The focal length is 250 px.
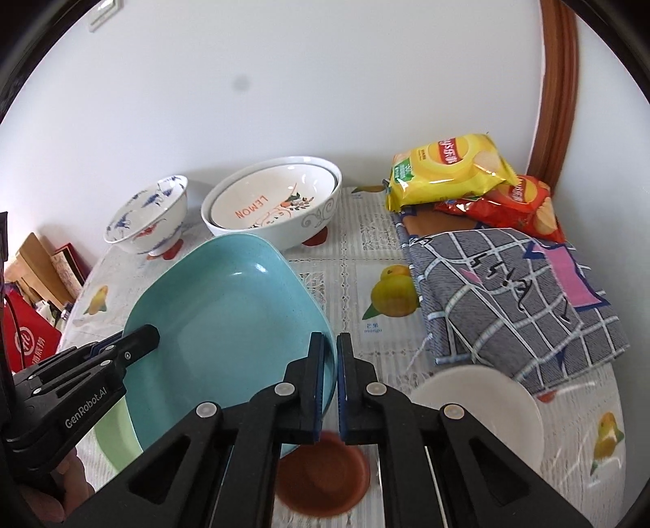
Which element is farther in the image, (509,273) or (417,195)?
(417,195)

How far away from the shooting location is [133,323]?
0.451 feet

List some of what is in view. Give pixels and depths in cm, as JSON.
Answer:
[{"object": "white plate", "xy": [483, 402], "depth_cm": 14.2}, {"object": "small brown dish", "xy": [323, 479], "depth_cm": 14.3}, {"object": "folded checked cloth", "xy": [516, 292], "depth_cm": 20.8}]

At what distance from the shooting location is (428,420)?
6.5cm

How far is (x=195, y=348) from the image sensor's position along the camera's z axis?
0.483ft

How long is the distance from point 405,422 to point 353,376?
0.090 feet

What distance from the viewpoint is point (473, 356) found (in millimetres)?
167

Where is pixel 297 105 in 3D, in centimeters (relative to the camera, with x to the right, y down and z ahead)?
(-5.3, -27.5, 33.0)

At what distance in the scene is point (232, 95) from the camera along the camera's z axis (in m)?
0.305

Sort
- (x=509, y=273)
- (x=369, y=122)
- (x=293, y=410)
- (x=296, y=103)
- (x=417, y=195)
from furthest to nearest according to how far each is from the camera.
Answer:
(x=369, y=122) → (x=296, y=103) → (x=417, y=195) → (x=509, y=273) → (x=293, y=410)

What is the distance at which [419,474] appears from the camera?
4.1 cm

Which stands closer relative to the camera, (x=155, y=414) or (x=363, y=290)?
(x=155, y=414)

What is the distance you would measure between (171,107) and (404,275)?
469mm

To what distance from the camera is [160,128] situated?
1.059ft

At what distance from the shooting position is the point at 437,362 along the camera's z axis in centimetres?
19.3

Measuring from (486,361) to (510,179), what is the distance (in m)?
0.226

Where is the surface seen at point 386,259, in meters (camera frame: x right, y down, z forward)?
(0.067, -0.021, 0.296)
